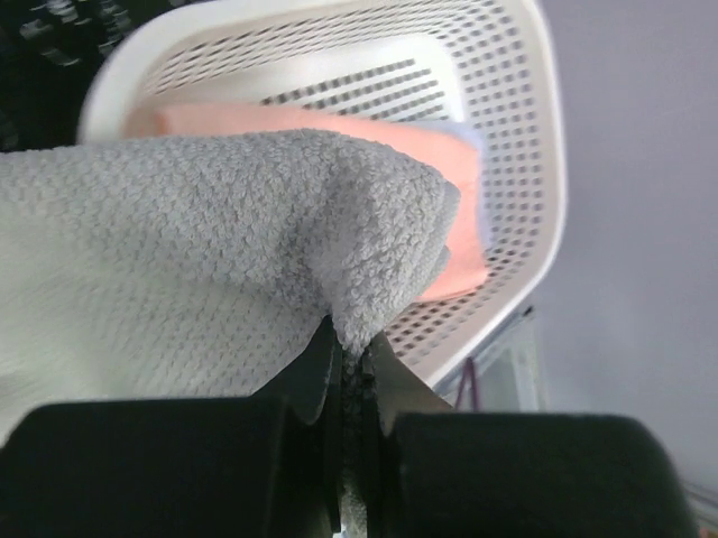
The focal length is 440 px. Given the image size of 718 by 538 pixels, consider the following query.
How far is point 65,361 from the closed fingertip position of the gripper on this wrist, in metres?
0.101

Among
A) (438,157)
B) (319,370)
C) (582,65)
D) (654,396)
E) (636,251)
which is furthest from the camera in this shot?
(654,396)

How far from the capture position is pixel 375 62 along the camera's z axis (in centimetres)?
33.4

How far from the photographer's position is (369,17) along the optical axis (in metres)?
0.260

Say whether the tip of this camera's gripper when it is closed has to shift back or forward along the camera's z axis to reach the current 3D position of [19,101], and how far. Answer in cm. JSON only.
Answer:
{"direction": "forward", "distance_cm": 5.4}

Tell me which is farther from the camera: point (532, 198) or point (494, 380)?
point (494, 380)

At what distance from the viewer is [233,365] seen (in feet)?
0.481

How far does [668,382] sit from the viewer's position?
0.471 m

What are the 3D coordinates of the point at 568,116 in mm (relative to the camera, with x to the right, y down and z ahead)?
(197, -150, 412)

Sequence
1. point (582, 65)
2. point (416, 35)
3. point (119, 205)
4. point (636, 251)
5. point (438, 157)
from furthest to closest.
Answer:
point (636, 251), point (582, 65), point (416, 35), point (438, 157), point (119, 205)

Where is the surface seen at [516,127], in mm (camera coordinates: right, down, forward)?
(138, -129, 385)

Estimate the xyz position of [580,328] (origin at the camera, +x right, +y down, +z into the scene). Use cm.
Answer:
(26.3, 6.7, 52.0)

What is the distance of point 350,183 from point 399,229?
2.1 cm

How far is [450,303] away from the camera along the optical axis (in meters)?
0.364

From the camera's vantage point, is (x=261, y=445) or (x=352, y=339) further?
(x=352, y=339)

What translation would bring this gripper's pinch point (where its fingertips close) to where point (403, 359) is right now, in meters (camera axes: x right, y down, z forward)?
(0.033, 0.043, 0.166)

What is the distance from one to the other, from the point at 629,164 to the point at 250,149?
0.384m

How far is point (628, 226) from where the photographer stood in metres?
0.423

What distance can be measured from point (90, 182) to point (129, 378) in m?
0.066

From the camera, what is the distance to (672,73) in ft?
1.123

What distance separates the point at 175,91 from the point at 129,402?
0.776 ft

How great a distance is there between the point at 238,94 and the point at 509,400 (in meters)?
0.470

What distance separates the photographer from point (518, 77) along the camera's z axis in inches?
14.34

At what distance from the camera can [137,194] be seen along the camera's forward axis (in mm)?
136

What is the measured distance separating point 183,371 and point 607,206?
16.70 inches

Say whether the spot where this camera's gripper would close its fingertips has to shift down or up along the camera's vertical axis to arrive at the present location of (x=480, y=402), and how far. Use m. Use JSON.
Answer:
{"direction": "down", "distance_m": 0.130}

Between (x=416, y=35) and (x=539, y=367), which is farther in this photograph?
(x=539, y=367)
